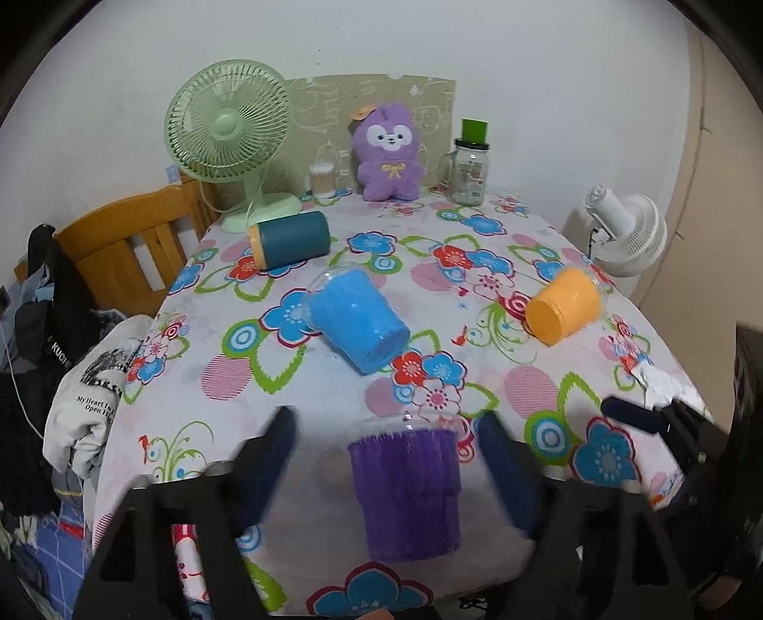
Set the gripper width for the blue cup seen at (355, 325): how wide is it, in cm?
6.2 centimeters
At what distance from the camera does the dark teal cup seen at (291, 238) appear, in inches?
14.2 inches
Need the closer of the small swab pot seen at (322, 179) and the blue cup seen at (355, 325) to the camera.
the blue cup
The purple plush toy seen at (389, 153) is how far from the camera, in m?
0.500 meters
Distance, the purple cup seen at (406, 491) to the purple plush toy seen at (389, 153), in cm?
57.0 centimeters
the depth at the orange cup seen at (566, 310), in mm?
249 millimeters
